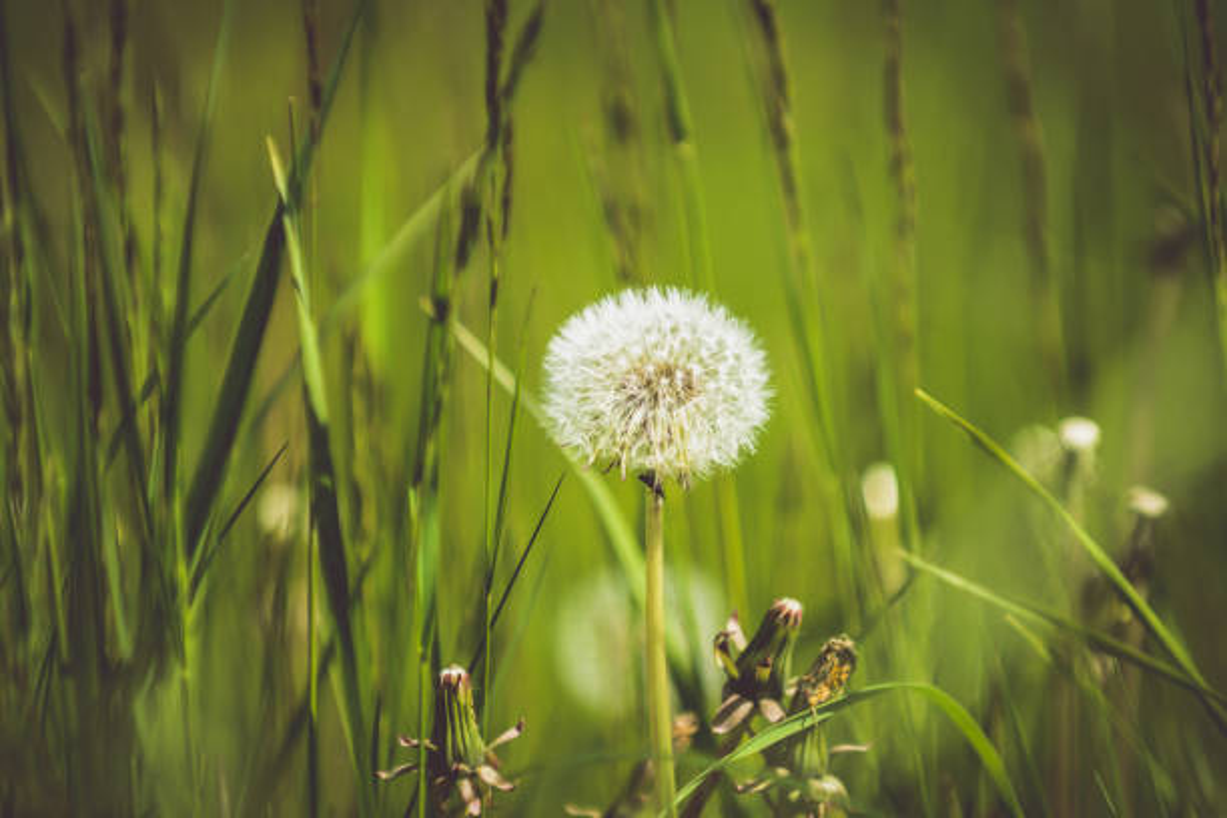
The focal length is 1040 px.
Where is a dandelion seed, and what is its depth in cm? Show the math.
Pixel: (656, 385)
Edges: (546, 371), (766, 397)
Size in the image = √((766 - 546)² + (397 - 371)²) = 222 px
True size ≈ 4.6 cm
Distance from the camera = focal length × true size / size in the image = 1040 × 4.6 / 222 = 21.5 cm
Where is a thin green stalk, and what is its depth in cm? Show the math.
Pixel: (656, 658)
Edges: (652, 490), (672, 814)
Size in the image = √((672 - 652)² + (814 - 490)²) = 325 px
True size ≈ 6.0 cm
Distance from the camera = focal length × true size / size in the image = 1040 × 6.0 / 325 = 19.2 cm
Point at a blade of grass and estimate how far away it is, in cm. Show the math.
Pixel: (1089, 550)
Edges: (921, 389), (1225, 730)
Size in the image = √((1225 - 921)² + (730 - 389)²) = 457 px
True size ≈ 8.9 cm
Distance from the camera = focal length × true size / size in the image = 1040 × 8.9 / 457 = 20.3 cm
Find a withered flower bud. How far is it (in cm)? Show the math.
Pixel: (756, 666)
Edges: (726, 732), (786, 598)
Size in the image = √((786 - 726)² + (732 - 598)²) = 147 px
True size ≈ 2.9 cm
Distance from the camera = focal length × true size / size in the image = 1040 × 2.9 / 147 = 20.5 cm
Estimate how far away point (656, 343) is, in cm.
21.7
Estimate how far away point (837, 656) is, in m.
0.199
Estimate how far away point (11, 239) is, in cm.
22.2
